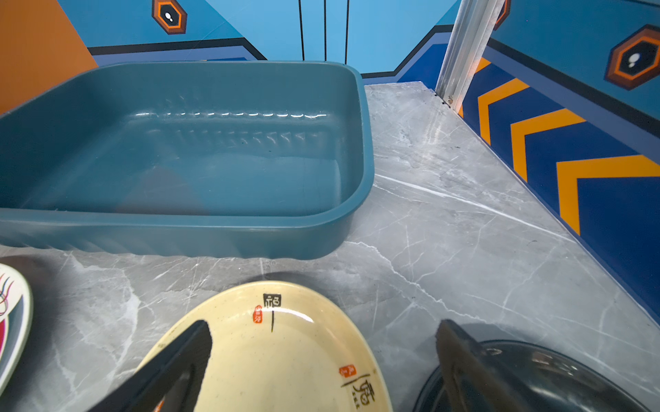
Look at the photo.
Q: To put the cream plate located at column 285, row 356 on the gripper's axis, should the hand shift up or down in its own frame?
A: Down.
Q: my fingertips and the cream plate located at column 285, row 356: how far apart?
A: 0.081 m.
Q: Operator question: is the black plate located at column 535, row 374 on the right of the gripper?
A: Yes.
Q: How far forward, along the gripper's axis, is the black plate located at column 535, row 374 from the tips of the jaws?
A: 0.014 m.
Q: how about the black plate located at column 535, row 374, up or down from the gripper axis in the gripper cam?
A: Down.
